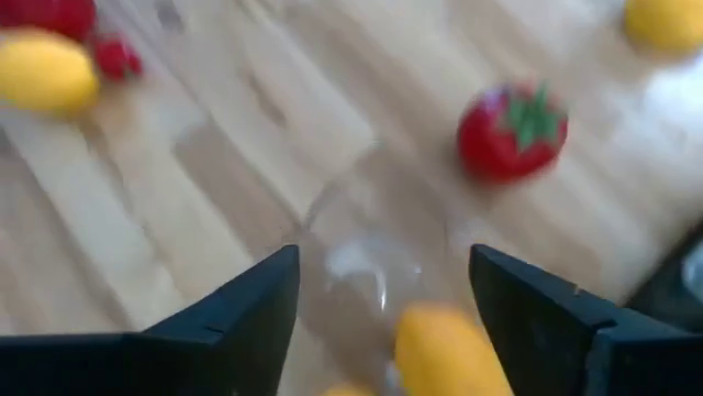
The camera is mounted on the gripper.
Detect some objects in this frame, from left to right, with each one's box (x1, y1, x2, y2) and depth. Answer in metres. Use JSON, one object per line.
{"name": "yellow lemon", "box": [0, 30, 99, 116], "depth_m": 0.244}
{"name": "red strawberry", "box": [92, 37, 143, 81], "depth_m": 0.269}
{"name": "clear glass cup", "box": [298, 148, 473, 395], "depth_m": 0.259}
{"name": "yellow lemon", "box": [395, 302, 512, 396], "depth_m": 0.183}
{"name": "red tomato", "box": [457, 87, 568, 183], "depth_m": 0.219}

